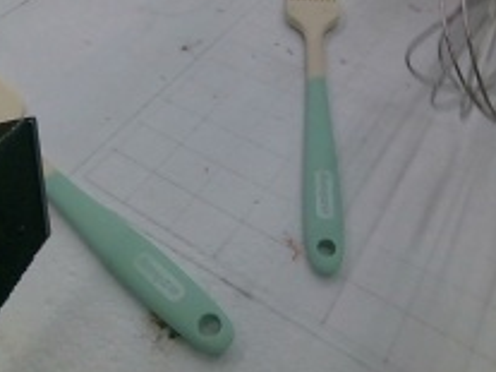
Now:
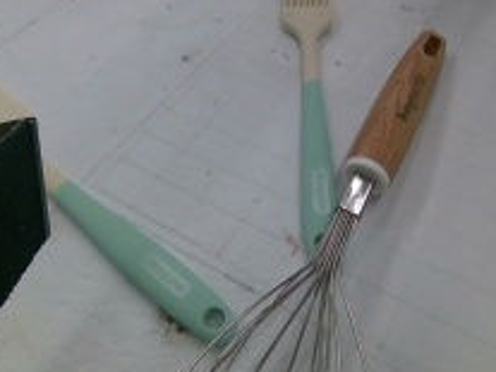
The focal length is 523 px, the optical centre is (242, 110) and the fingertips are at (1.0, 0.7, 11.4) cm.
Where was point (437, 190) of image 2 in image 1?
[442, 198]
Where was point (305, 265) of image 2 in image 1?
[306, 271]
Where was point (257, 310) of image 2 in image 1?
[255, 318]
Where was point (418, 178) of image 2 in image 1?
[423, 184]
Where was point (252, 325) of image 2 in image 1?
[249, 333]
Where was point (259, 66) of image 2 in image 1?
[262, 59]
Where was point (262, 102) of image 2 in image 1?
[264, 97]
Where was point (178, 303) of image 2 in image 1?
[171, 307]
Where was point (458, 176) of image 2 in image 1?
[465, 184]
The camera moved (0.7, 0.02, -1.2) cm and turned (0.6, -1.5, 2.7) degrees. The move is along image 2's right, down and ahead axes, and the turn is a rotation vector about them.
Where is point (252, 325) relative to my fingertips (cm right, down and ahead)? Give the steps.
Same point in image 1: (249, 333)
Lens distortion: small
Without the rotation = (249, 333) rotated by (-0.6, 1.5, -2.7) degrees = (273, 339)
Parallax in x = 273 - 252 = 21 px
Pixels from centre = 273 - 242 = 31 px
Depth = (focal length * move right - pixels from centre * move ahead) / parallax = (523 * 0.7 - 31 * (-1.2)) / 21 = (366.1 - (-37.2)) / 21 = 403.3 / 21 = 19.2 cm
Right of the camera = (x - centre x) * depth / focal length = (252 - 242) * 19.2 / 523 = 0.4 cm
Down from the camera = (y - centre y) * depth / focal length = (325 - 110) * 19.2 / 523 = 7.9 cm
Offset = (right, down, depth) - fingertips = (0.4, 7.9, 19.2) - (1.0, 0.7, 11.4) = (-0.6, 7.2, 7.8) cm
Between the fingers? no
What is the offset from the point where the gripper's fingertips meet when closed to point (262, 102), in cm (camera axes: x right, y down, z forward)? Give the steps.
Same point in image 1: (264, 97)
Lens distortion: small
Without the rotation = (264, 97) rotated by (-0.6, 1.5, -2.7) degrees = (277, 101)
Parallax in x = 277 - 262 = 15 px
Pixels from centre = 277 - 242 = 35 px
Depth = (focal length * move right - pixels from centre * move ahead) / parallax = (523 * 0.7 - 35 * (-1.2)) / 15 = (366.1 - (-42)) / 15 = 408.1 / 15 = 27.2 cm
Right of the camera = (x - centre x) * depth / focal length = (262 - 242) * 27.2 / 523 = 1.0 cm
Down from the camera = (y - centre y) * depth / focal length = (102 - 110) * 27.2 / 523 = -0.4 cm
Offset = (right, down, depth) - fingertips = (1.0, -0.4, 27.2) - (1.0, 0.7, 11.4) = (0.0, -1.1, 15.8) cm
Between the fingers? no
